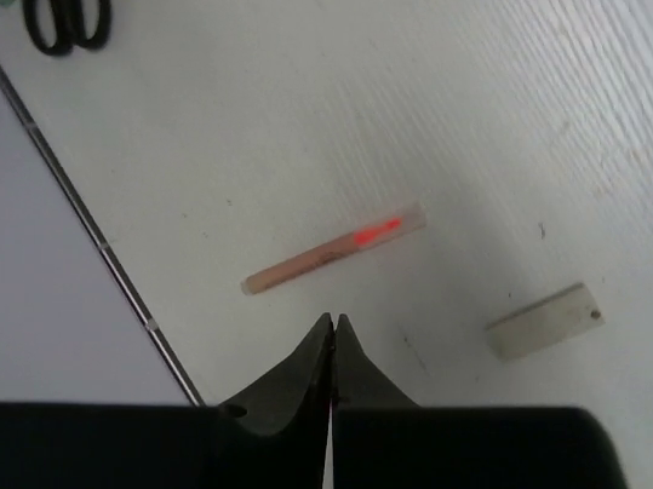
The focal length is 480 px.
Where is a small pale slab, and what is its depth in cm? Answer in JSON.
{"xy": [570, 312], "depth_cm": 22.6}
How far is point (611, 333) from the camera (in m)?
0.232
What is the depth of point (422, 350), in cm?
26.8
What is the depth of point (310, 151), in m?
0.262
